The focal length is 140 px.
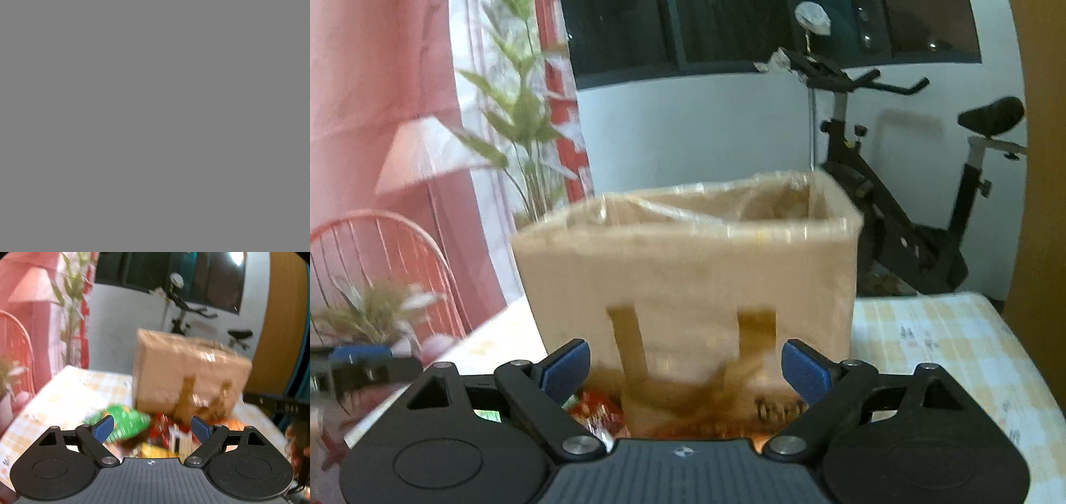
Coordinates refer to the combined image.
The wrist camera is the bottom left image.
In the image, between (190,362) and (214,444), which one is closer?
(214,444)

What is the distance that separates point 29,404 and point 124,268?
1491 mm

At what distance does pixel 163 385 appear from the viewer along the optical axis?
305 mm

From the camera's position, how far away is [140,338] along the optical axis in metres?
0.287

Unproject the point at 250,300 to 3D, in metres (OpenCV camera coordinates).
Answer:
(1.008, -0.839, 1.033)

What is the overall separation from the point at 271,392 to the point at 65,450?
105.5 cm

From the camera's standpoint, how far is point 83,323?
28.11 inches

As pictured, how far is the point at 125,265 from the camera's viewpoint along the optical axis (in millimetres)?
1109

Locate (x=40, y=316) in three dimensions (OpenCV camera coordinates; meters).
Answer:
(-0.387, -0.234, 0.350)

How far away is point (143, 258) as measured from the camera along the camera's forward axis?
122.6 cm

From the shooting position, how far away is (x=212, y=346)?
0.475 m

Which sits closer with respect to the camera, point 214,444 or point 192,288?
point 214,444

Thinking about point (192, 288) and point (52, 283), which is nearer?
point (52, 283)

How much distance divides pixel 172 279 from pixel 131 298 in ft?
2.322

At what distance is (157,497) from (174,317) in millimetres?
1886

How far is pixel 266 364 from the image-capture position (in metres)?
0.704

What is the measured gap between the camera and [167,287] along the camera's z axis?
1623 mm
